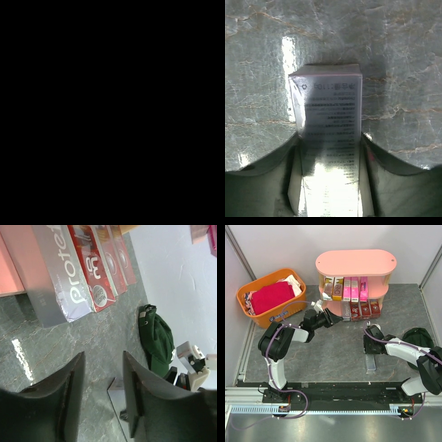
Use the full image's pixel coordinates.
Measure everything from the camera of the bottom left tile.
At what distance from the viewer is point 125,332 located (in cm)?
43.8

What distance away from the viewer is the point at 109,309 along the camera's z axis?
0.385 meters

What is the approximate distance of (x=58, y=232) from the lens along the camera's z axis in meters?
0.170

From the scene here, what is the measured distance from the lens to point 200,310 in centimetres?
64.3

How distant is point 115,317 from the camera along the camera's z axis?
15.97 inches

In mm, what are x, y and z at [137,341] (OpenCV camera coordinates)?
(82, 22, 501)

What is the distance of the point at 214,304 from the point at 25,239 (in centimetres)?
64.5

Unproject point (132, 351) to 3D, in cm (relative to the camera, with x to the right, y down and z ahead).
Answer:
(6.0, 4.7, 45.4)

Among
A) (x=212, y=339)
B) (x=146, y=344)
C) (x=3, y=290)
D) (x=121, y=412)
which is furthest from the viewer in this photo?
(x=212, y=339)

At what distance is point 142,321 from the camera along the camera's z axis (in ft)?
1.717

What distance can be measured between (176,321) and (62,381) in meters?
0.668

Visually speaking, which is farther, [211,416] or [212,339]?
[212,339]

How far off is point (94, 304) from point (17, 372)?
0.361 feet

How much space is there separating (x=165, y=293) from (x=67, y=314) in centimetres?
58.0

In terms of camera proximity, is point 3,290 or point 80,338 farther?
point 80,338

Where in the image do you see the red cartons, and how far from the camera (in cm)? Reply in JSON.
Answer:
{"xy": [96, 270], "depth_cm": 22.1}

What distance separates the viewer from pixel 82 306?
0.606 ft

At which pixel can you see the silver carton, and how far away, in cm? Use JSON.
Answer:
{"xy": [60, 279], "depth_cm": 16.3}

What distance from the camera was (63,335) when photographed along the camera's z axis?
0.249 m
